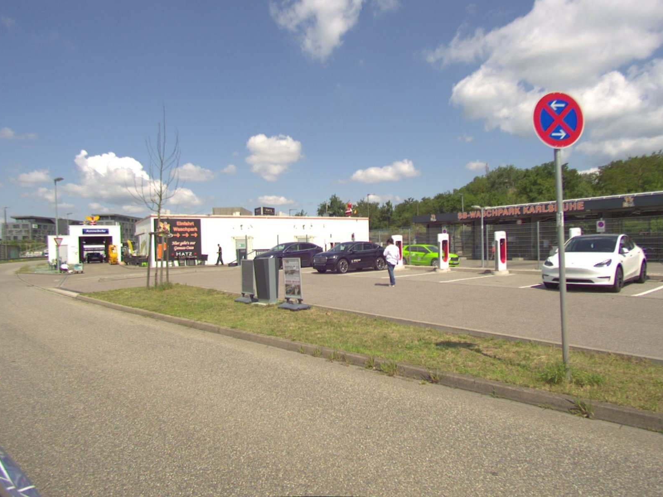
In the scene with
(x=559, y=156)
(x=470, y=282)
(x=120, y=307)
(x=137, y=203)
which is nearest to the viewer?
(x=559, y=156)

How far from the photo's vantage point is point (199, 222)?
3703cm

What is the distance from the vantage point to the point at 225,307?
10.5m

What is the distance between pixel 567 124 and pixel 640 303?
25.5ft

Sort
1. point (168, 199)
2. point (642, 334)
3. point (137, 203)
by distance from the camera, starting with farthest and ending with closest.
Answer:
point (168, 199) → point (137, 203) → point (642, 334)

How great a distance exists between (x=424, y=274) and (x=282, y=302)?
11.3 meters

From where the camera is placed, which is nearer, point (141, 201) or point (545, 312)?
point (545, 312)

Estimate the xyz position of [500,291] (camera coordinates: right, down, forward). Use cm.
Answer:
(518, 127, 1282)

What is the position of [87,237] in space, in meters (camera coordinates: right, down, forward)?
(-29.28, -1.20, 48.80)

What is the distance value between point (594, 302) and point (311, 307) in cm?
682

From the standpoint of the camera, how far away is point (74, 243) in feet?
158

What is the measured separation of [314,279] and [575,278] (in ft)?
36.0

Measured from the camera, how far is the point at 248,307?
1051 cm

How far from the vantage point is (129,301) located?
1247 centimetres

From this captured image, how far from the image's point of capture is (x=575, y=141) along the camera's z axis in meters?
4.59

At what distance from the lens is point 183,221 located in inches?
1430

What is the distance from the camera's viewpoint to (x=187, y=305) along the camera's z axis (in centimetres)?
1125

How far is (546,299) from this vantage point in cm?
1085

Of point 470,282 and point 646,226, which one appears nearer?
point 470,282

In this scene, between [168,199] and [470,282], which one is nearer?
[168,199]

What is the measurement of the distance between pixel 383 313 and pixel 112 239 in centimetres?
4986

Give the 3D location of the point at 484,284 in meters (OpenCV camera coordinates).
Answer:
(5.43, 1.25, 14.85)

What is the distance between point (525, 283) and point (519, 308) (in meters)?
5.44
